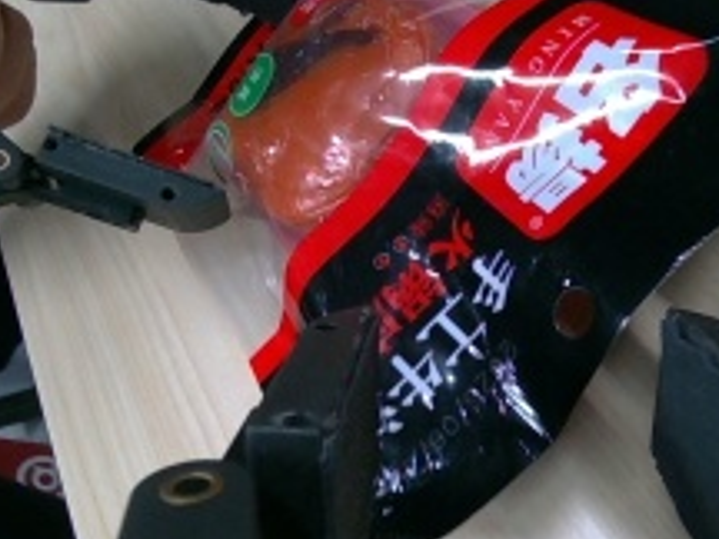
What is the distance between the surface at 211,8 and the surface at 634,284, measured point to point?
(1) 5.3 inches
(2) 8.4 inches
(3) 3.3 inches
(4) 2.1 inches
(2) 8.4 inches
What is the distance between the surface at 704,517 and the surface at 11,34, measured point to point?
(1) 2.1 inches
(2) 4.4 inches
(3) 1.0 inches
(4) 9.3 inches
(4) 9.3 inches
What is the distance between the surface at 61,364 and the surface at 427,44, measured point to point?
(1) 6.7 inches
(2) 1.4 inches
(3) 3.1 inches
(1) 6.7 inches
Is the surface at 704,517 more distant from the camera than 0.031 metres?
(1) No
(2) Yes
(2) Yes
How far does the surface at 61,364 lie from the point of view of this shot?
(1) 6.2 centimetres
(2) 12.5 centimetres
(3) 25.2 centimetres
(3) 25.2 centimetres
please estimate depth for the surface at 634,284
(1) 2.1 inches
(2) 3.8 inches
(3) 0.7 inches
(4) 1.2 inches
(2) 3.8 inches
